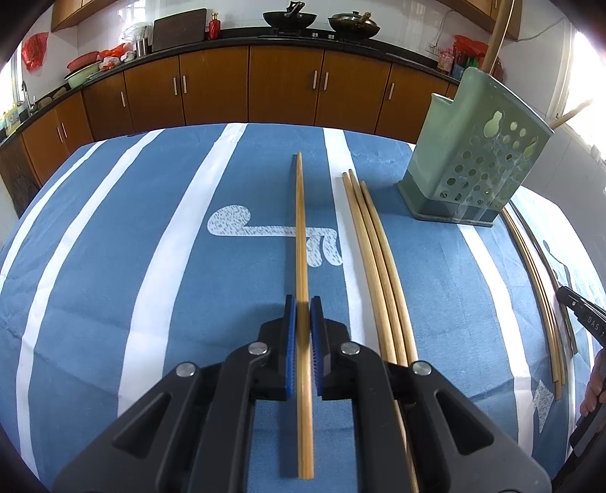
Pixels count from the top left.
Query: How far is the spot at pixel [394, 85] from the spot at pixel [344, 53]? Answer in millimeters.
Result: Around 346 mm.
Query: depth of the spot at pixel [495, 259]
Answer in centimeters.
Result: Depth: 17.6 cm.
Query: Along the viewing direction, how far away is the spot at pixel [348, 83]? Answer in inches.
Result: 40.2 in, roughly.
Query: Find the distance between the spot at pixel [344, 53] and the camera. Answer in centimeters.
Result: Maybe 88.2 cm.
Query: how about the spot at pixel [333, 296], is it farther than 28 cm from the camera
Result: no
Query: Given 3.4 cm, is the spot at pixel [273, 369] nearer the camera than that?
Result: no
